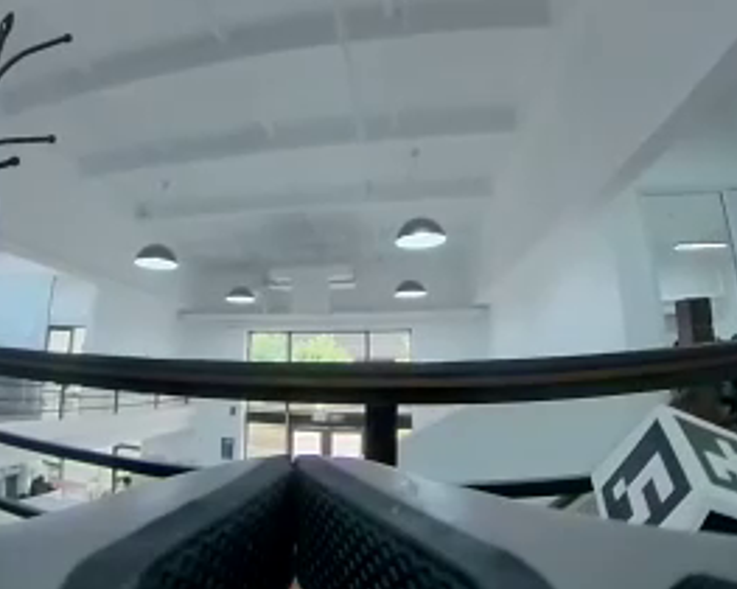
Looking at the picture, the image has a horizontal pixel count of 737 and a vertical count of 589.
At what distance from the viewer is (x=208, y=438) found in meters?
7.081

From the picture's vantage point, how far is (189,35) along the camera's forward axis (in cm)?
334.2

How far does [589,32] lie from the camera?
10.377 ft

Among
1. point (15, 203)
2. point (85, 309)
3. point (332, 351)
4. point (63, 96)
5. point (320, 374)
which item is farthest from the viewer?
point (332, 351)

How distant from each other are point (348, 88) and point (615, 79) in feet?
8.590

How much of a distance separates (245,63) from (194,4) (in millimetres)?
838

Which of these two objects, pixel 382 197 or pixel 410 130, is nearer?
pixel 410 130

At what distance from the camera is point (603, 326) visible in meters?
4.067

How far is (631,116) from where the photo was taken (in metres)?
2.877

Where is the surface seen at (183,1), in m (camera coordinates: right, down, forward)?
(-1.531, -2.555, 2.935)

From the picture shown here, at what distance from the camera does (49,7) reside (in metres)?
2.594

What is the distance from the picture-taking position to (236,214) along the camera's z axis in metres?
6.279

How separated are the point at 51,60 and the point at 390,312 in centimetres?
626.7

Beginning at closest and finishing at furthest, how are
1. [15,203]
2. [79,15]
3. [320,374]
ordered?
[320,374] < [79,15] < [15,203]

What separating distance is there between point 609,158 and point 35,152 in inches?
263.39

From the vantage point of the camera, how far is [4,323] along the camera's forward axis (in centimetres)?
510.1

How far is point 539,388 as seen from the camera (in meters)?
0.731

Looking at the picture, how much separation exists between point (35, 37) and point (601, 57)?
17.086 ft

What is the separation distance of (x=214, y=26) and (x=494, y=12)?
2559mm

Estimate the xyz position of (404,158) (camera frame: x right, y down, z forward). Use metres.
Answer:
(0.521, -1.824, 5.579)

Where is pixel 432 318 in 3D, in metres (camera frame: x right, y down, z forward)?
(1.154, 0.429, 7.668)

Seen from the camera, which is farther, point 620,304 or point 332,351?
point 332,351

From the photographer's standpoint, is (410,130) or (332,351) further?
(332,351)
